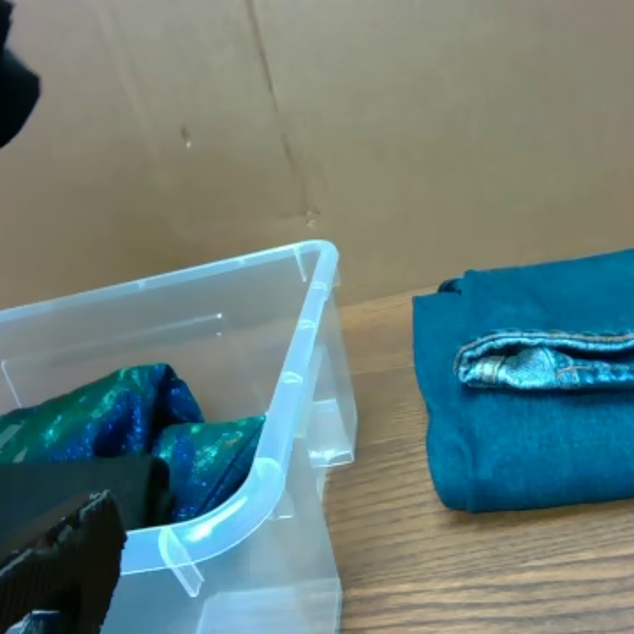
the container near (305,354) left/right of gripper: Left
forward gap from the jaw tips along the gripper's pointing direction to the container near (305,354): 166mm
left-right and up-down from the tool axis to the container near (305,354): 39mm left / 58mm down
